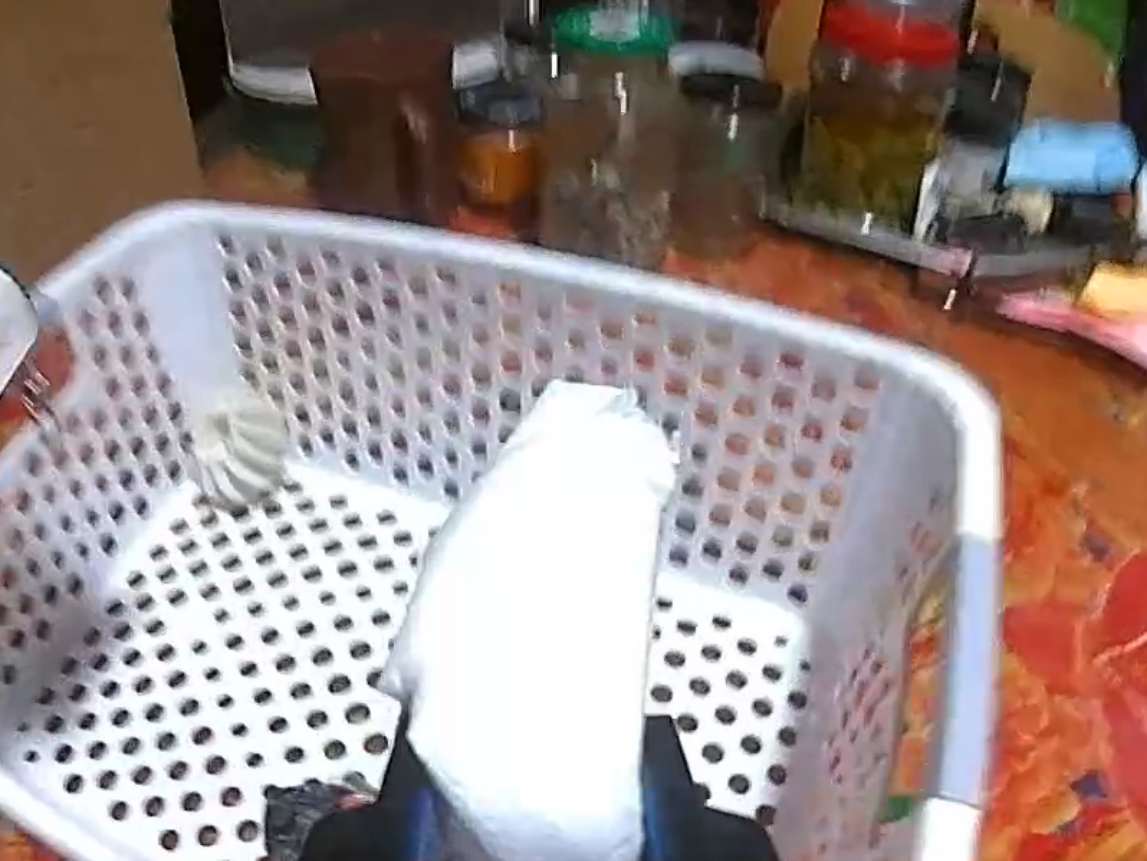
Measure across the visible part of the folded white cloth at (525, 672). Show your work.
Real span ~ 3.7 cm
Edge pixels: (390, 664), (648, 680)
Apparent span = sqrt((648 - 390)**2 + (680 - 664)**2) = 258 px
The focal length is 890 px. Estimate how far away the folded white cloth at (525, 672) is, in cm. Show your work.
Distance = focal length * real span / apparent span = 890 * 3.7 / 258 = 12.8 cm
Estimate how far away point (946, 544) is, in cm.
20.4
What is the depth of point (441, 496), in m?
0.353
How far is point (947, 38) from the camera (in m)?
0.438
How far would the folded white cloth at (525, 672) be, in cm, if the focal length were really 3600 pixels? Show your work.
Distance = focal length * real span / apparent span = 3600 * 3.7 / 258 = 51.6 cm
